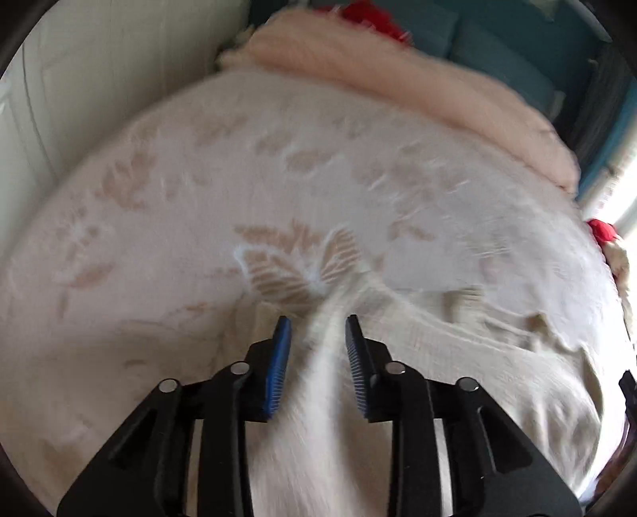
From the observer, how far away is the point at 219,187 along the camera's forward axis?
22.9 centimetres

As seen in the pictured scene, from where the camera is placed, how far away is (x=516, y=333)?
212 millimetres

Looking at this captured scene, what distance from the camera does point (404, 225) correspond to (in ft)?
0.858

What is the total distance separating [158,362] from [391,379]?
144 mm

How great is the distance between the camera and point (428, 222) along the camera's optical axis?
276 mm

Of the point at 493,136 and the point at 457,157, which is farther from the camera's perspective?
the point at 493,136

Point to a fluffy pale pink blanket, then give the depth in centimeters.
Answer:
(398,80), 56.7 centimeters

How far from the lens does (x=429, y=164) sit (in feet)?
1.240

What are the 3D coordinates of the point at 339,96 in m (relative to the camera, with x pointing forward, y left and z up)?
(0.486, -0.054, 0.389)

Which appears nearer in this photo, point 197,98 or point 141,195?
point 141,195

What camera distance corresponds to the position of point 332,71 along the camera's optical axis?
1.843 ft

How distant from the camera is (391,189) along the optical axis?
298mm

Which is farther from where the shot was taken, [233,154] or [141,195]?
[233,154]

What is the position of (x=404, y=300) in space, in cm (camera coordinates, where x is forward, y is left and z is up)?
(20.2, -7.7, -3.4)

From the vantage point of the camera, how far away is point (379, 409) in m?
0.065

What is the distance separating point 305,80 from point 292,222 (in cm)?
54.3

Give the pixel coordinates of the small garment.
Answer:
[331, 358]

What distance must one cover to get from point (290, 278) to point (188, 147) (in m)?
0.228

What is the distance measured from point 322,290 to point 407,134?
0.417 meters
